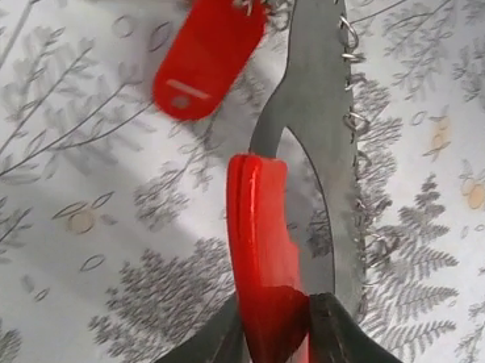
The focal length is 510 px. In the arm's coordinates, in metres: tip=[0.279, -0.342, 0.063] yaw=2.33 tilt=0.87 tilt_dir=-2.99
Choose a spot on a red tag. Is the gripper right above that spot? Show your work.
Red tag: pixel (214, 44)
Where the gripper would land: (204, 267)
Offset right in the image ≈ -0.001 m
Offset up in the image ≈ 0.076 m
Image right, in the arm's axes = (cos(yaw), sin(yaw)) = (cos(2.33), sin(2.33)) = (-0.688, 0.725)
Image up, in the arm's axes = (-sin(yaw), cos(yaw)) = (-0.725, -0.688)
Move = offset right × image right + offset up × image up = -0.001 × (-0.688, 0.725) + 0.076 × (-0.725, -0.688) = (-0.054, -0.053) m
Target = tip + move = (0.279, -0.342) + (-0.054, -0.053) = (0.225, -0.395) m
Length of the move = √((-0.054)² + (-0.053)²) = 0.076 m
Lined up (within 0.02 m)? 0.076 ≥ 0.02, so no
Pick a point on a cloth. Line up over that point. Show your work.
Cloth: pixel (45, 225)
Where the gripper would land: (204, 267)
Offset right in the image ≈ -0.053 m
Offset up in the image ≈ 0.020 m
Image right, in the arm's axes = (cos(yaw), sin(yaw)) = (cos(2.33), sin(2.33)) = (-0.688, 0.725)
Image up, in the arm's axes = (-sin(yaw), cos(yaw)) = (-0.725, -0.688)
Move = offset right × image right + offset up × image up = -0.053 × (-0.688, 0.725) + 0.020 × (-0.725, -0.688) = (0.022, -0.052) m
Target = tip + move = (0.279, -0.342) + (0.022, -0.052) = (0.301, -0.394) m
Length of the move = √(0.022² + (-0.052)²) = 0.056 m
Already lined up (within 0.02 m)? 0.056 ≥ 0.02, so no
